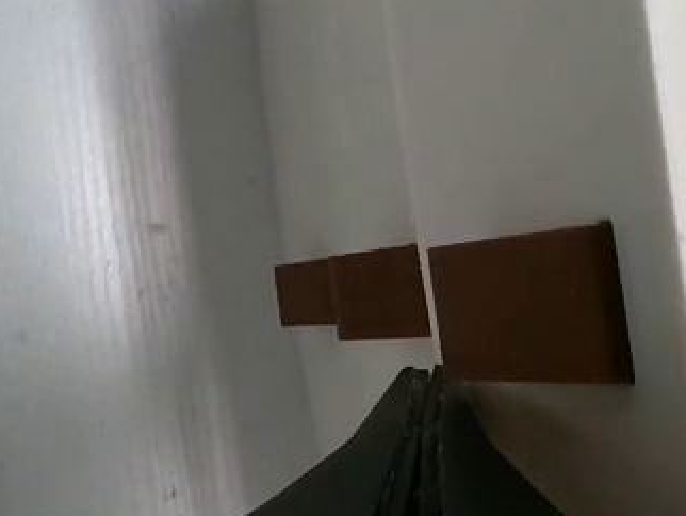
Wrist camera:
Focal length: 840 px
I'd like the distance from the camera to the surface at 407,433.
Options: 11.1 cm | 7.8 cm
-> 11.1 cm
Check which of the surface at 254,39 and the brown drawer handle at 529,303 is farther from the camera.
Options: the brown drawer handle at 529,303 | the surface at 254,39
-> the surface at 254,39
Find the depth of the surface at 533,512.
Options: 8.3 cm | 4.4 cm
-> 8.3 cm
camera to the surface at 256,301 distance pls
Options: 14.0 cm | 64.8 cm | 30.1 cm | 6.5 cm
-> 30.1 cm
Camera-to-surface at 71,45 range?
Options: 66.5 cm | 28.9 cm | 19.1 cm | 43.8 cm
-> 28.9 cm
What's the spatial distance between the surface at 214,1 and the brown drawer handle at 529,303?
Options: 36.6 cm | 22.0 cm | 8.0 cm | 13.3 cm
-> 22.0 cm
